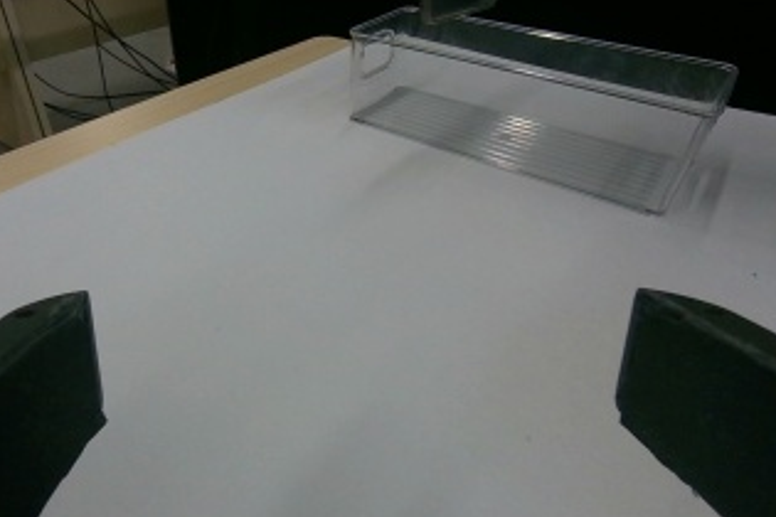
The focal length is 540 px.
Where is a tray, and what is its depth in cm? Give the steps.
Position in the image: (545, 109)
Edge pixels: (350, 76), (703, 141)
Size in pixels = √((703 - 350)² + (141 - 76)²) = 359 px
Real size ≈ 25.4 cm
Distance from the camera = focal length × real size / size in pixels = 540 × 25.4 / 359 = 38.2 cm
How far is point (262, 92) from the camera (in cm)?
51.4
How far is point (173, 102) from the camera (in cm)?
52.6
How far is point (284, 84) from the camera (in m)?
0.530
